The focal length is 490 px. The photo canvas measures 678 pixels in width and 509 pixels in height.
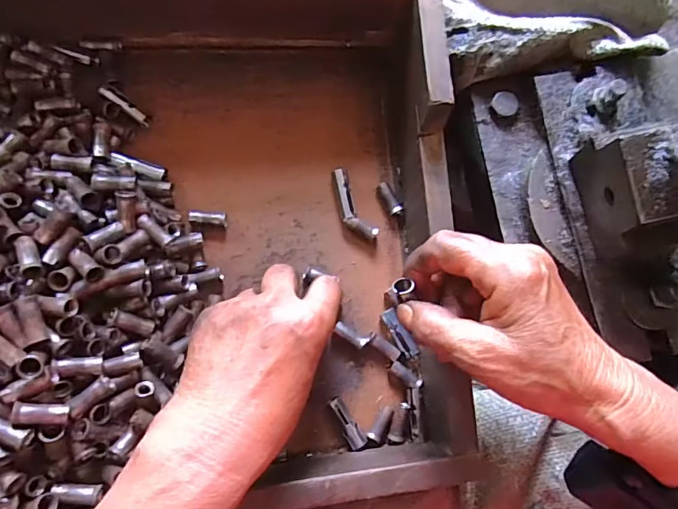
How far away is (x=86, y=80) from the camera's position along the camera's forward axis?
1.132 ft

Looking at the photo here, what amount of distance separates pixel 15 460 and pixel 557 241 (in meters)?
0.342

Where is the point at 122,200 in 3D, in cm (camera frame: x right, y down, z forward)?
(-13.2, -3.3, 30.4)

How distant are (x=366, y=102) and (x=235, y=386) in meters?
0.237

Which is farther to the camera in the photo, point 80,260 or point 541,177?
point 541,177

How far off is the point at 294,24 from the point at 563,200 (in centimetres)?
24.3

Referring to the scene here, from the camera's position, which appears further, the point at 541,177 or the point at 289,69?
the point at 289,69

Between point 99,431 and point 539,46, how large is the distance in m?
0.365

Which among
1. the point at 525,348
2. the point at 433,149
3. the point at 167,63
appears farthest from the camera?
the point at 167,63

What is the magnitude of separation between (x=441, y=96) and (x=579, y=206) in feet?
0.383

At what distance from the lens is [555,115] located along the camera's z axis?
33.0 centimetres

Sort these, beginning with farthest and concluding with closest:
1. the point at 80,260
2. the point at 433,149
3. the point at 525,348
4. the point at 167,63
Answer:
the point at 167,63 > the point at 433,149 > the point at 80,260 > the point at 525,348

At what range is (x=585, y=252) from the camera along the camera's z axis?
0.314 m

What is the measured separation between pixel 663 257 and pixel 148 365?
1.115 feet

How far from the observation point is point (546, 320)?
9.02 inches

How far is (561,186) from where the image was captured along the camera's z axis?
32.3 centimetres

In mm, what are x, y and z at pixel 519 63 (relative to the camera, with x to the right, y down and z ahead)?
(125, -132, 334)

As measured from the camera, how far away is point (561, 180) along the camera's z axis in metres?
0.322

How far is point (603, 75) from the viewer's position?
0.333 metres

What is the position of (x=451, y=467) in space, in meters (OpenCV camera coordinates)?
(0.067, 0.127, 0.284)

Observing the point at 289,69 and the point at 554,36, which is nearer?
the point at 554,36

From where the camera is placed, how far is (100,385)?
27.1 centimetres

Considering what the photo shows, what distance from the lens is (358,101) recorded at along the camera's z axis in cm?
37.9
